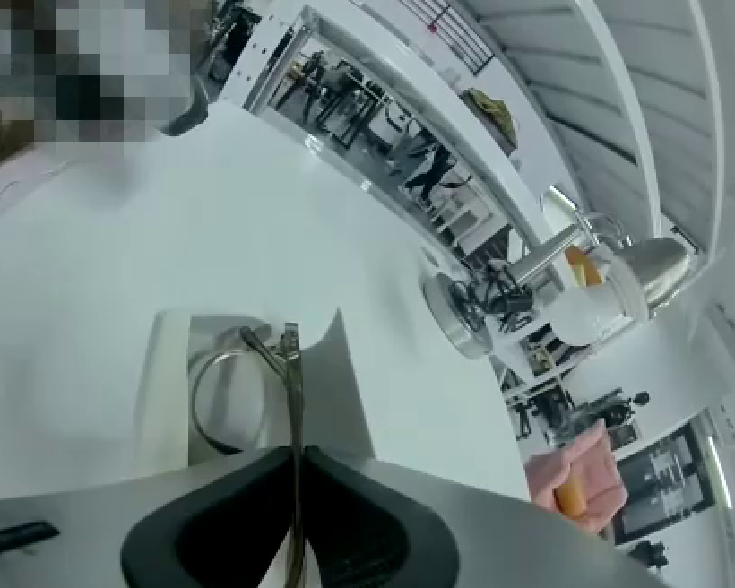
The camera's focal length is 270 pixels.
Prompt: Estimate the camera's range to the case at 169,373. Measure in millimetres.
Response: approximately 102mm

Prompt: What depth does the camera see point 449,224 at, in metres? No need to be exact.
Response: approximately 3.99m

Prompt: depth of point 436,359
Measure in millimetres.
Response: approximately 326mm

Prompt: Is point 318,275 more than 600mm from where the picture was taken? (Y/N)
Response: N

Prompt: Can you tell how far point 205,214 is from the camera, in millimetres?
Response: approximately 194mm

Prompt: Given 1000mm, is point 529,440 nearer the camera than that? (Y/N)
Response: N

